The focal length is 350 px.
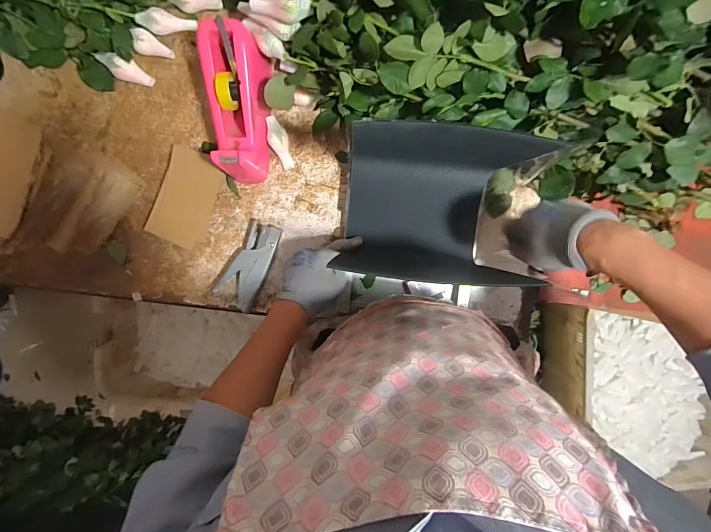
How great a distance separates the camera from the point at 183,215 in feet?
1.927

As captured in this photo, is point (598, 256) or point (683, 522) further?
point (598, 256)

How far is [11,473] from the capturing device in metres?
1.076

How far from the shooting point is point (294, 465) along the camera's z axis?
22.4cm

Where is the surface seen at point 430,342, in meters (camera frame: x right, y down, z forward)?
(0.072, 0.074, 0.342)

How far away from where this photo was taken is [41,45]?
54.1 centimetres

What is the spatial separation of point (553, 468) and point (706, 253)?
0.645 metres

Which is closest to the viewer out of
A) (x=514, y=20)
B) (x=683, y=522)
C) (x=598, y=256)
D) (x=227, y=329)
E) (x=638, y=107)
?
(x=683, y=522)

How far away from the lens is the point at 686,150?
448 millimetres

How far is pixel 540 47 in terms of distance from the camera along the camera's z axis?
0.444 metres

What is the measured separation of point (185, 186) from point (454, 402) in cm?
52.5

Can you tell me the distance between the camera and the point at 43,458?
3.692 ft

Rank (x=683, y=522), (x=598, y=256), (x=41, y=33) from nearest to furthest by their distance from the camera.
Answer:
(x=683, y=522)
(x=598, y=256)
(x=41, y=33)

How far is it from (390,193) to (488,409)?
1.224ft

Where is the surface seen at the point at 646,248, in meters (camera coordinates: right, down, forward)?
(0.277, -0.017, 0.337)

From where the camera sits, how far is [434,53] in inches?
16.46

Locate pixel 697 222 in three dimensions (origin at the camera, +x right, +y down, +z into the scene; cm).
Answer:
(57.3, -7.3, 59.2)

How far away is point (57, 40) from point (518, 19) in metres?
0.654

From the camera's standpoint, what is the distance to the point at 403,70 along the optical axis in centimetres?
44.9

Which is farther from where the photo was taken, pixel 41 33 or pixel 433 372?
pixel 41 33

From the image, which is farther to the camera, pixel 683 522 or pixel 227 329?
pixel 227 329

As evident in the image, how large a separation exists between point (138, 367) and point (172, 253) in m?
0.865

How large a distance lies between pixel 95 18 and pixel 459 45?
1.735ft
